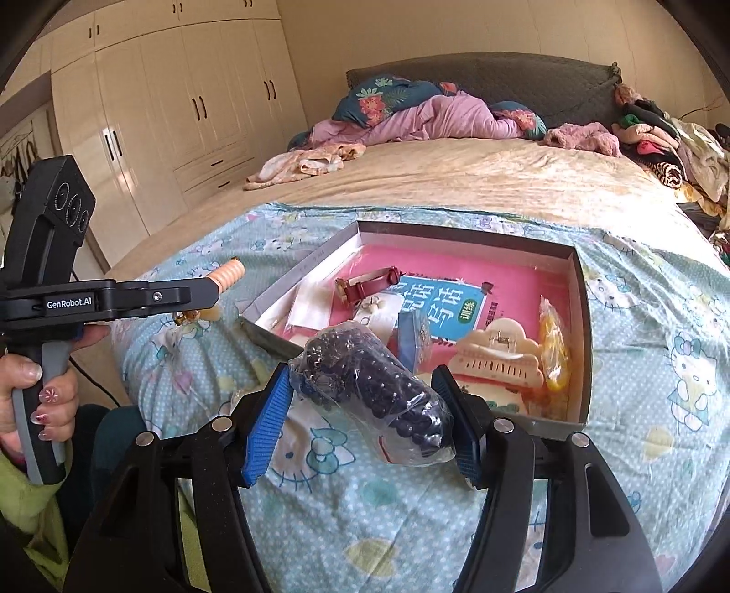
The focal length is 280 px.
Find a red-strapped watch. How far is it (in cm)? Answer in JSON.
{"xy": [351, 291], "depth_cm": 27.4}
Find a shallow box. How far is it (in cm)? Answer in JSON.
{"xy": [497, 274], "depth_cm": 29.5}
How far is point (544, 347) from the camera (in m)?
0.160
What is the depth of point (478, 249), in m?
0.321
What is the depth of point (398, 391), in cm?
9.0
